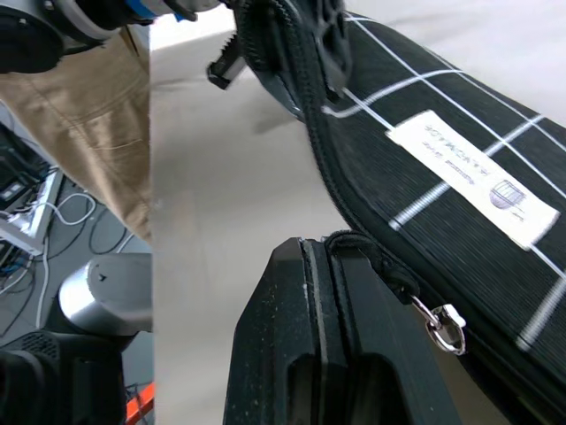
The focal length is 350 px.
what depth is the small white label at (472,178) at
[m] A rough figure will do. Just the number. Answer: 0.12
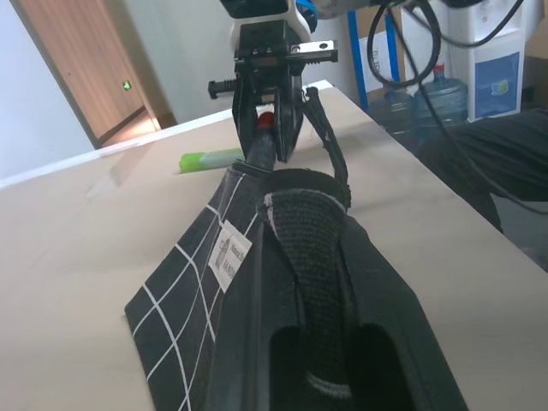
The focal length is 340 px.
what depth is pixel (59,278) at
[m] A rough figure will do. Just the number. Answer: 0.33
